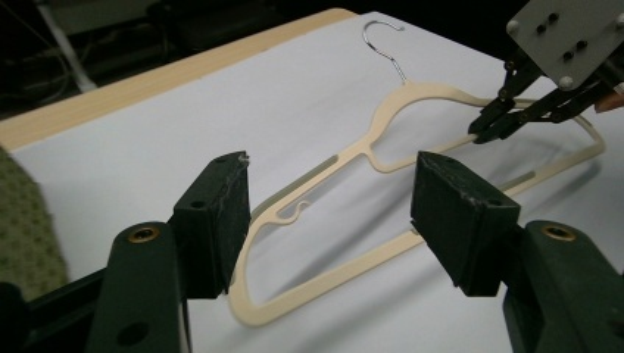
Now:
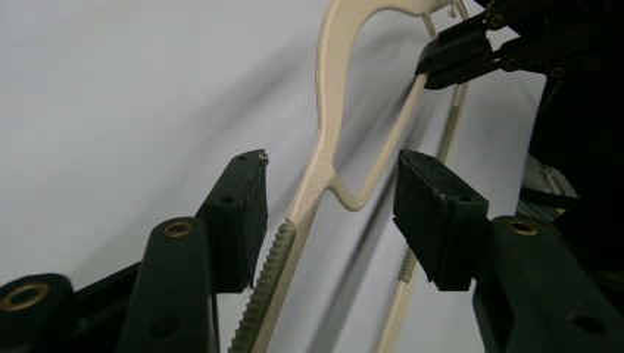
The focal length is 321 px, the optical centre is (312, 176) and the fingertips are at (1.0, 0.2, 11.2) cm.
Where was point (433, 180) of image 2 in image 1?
[459, 183]
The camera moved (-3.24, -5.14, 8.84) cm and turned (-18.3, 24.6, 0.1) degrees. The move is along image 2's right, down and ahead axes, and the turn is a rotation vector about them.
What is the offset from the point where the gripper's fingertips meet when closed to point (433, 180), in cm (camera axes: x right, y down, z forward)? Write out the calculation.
In image 1: (459, 183)
Lens distortion: small
Without the rotation = (459, 183) rotated by (18.3, -24.6, -0.1) degrees = (314, 80)
Shift in x = 314 - 433 = -119 px
Pixels from centre = 314 - 312 = 2 px
Depth = (focal length * move right - pixels from centre * move ahead) / shift = (321 * (-3.24) - 2 * 8.84) / (-119) = (-1040.04 - 17.68) / (-119) = -1057.72 / (-119) = 8.9 cm
Right of the camera = (x - centre x) * depth / focal length = (433 - 312) * 8.9 / 321 = 3.4 cm
Down from the camera = (y - centre y) * depth / focal length = (180 - 176) * 8.9 / 321 = 0.1 cm
From the fingertips = (right, down, depth) - fingertips = (3.4, 0.1, 8.9) - (1.0, 0.2, 11.2) = (2.4, -0.1, -2.3) cm
Is that point where the fingertips would close? maybe
